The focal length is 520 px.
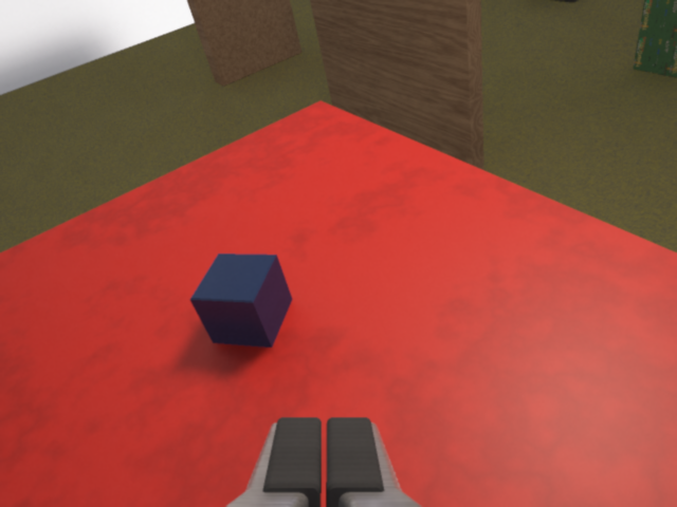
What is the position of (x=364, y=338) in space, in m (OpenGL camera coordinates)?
(0.013, -0.043, -0.265)

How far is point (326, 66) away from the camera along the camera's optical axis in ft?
7.522

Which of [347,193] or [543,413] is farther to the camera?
[347,193]

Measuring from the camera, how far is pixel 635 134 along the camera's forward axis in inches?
74.47

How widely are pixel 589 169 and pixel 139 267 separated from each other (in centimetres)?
177.2

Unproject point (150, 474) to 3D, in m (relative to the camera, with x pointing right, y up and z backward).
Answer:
(-0.083, -0.098, -0.229)

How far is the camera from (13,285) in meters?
0.363

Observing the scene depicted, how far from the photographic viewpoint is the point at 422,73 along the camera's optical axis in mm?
1787

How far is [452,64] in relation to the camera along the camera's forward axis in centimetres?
164.9

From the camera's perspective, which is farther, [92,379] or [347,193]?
[347,193]

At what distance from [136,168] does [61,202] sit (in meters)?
0.363

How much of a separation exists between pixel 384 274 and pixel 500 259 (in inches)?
2.57

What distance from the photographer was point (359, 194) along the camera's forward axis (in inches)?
14.42

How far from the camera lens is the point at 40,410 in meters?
0.270

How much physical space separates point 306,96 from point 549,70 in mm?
1204

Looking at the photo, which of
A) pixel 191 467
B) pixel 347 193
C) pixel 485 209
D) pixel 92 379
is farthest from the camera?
pixel 347 193

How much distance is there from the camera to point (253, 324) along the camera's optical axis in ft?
0.858
